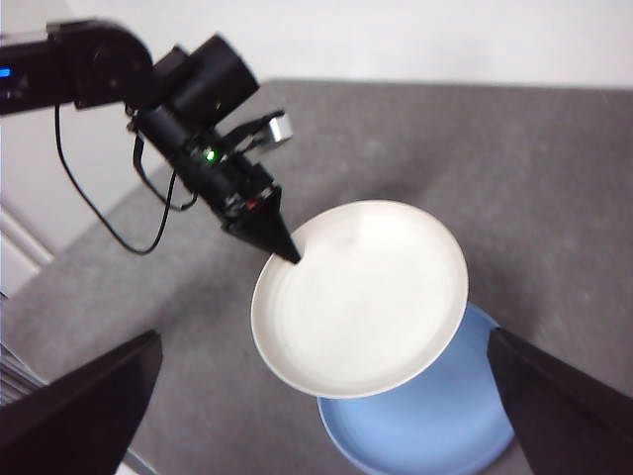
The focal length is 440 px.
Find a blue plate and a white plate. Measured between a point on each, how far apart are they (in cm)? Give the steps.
Blue plate: at (440, 425), depth ≈ 42.1 cm
White plate: at (352, 321), depth ≈ 41.2 cm
Gap in the image plane ≈ 12.9 cm
Depth gap = 42.1 - 41.2 = 0.9 cm
Total distance = sqrt(gap in the image plane^2 + depth gap^2) = sqrt(12.9^2 + 0.9^2) = 12.9 cm
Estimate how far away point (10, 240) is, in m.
1.335
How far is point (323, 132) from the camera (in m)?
0.842
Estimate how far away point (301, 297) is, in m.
0.443
